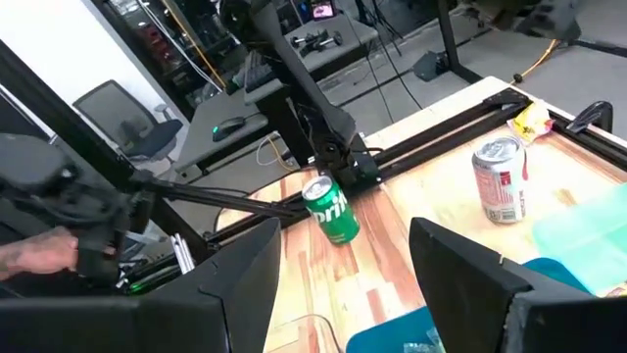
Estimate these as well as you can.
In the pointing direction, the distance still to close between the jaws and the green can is three hundred seventy-two millimetres.
